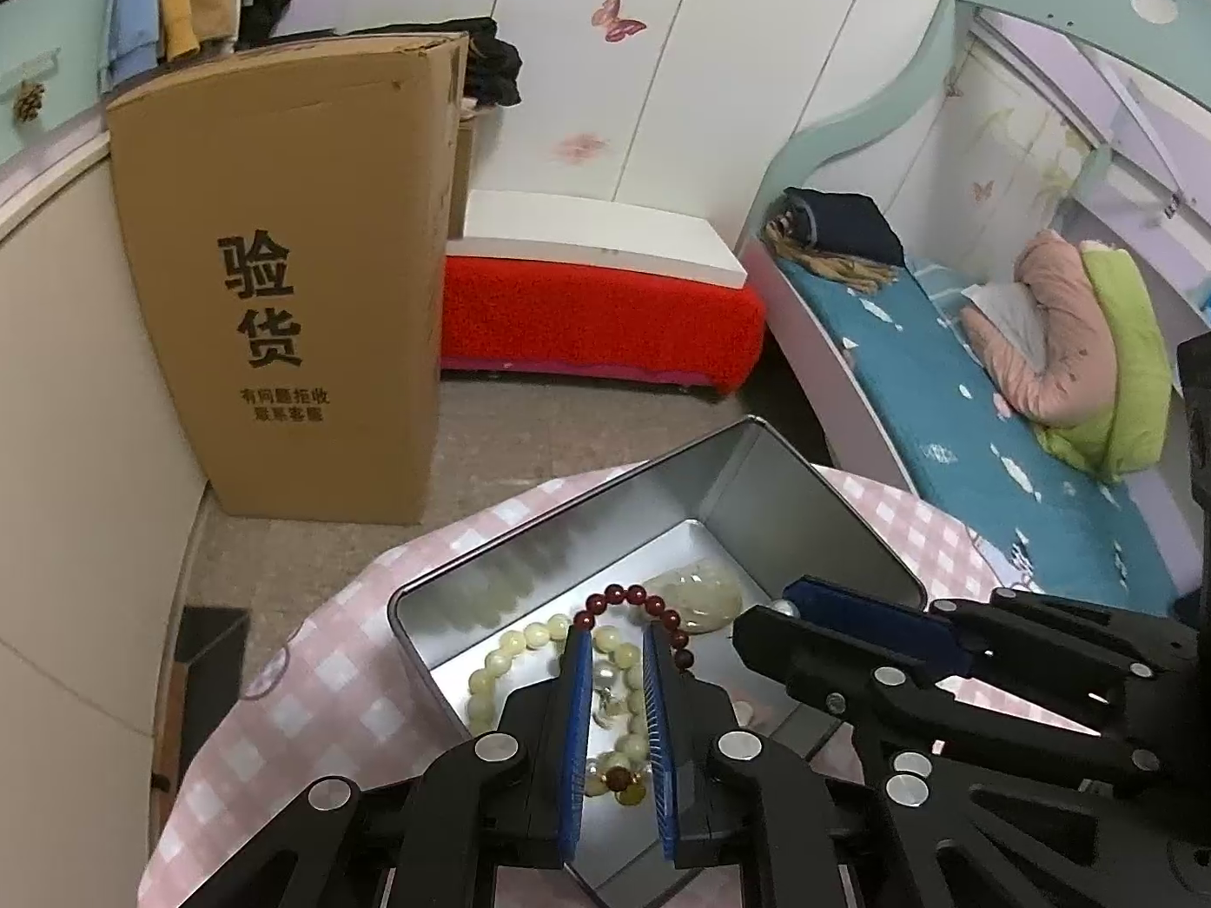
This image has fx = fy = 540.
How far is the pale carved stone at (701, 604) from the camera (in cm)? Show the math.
Actual size ≈ 3.0 cm
Edges: (684, 565), (713, 632)
Size in pixels = √((713 - 684)² + (632 - 565)²) = 73 px
Depth = focal length × actual size / size in pixels = 540 × 3.0 / 73 = 22.2 cm
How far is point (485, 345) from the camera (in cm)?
112.2
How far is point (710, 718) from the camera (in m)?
0.09
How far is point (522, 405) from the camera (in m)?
1.25
